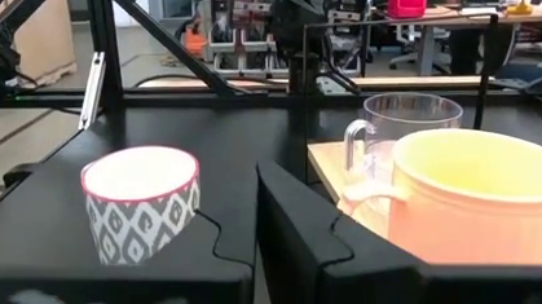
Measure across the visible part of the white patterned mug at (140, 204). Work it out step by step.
Physical size ≈ 7.5 cm
Endpoints: (88, 214), (198, 194)
Size in pixels = sqrt((198 - 88)^2 + (214 - 194)^2) = 112 px
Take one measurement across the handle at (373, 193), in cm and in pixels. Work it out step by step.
Physical size ≈ 3.1 cm
Endpoints: (343, 201), (398, 188)
Size in pixels = sqrt((398 - 343)^2 + (201 - 188)^2) = 57 px
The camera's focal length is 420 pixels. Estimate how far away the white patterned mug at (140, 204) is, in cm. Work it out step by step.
Distance = focal length * physical size / size in pixels = 420 * 7.5 / 112 = 28.1 cm
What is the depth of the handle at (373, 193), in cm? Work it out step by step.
Distance = focal length * physical size / size in pixels = 420 * 3.1 / 57 = 22.8 cm
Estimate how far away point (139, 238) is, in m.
0.270
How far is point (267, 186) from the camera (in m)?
0.086
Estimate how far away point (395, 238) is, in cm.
24.2
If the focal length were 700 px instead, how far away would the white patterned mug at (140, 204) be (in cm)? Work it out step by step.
Distance = focal length * physical size / size in pixels = 700 * 7.5 / 112 = 46.9 cm
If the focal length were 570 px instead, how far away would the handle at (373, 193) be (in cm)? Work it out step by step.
Distance = focal length * physical size / size in pixels = 570 * 3.1 / 57 = 31.0 cm
